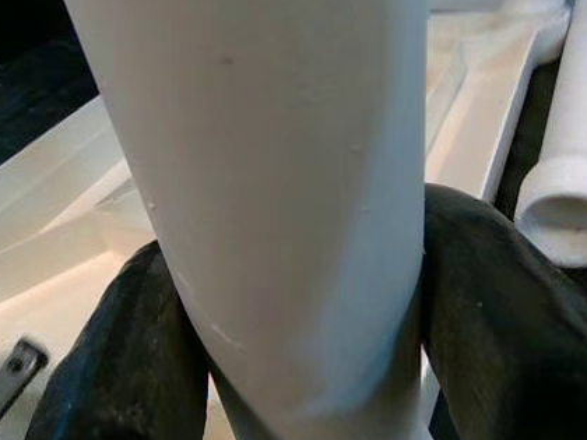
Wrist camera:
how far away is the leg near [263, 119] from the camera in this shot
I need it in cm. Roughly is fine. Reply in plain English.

Its depth is about 5 centimeters.

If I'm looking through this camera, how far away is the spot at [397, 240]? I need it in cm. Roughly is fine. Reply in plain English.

That's 7 centimeters.

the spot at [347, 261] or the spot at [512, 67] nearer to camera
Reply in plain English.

Should be the spot at [347, 261].

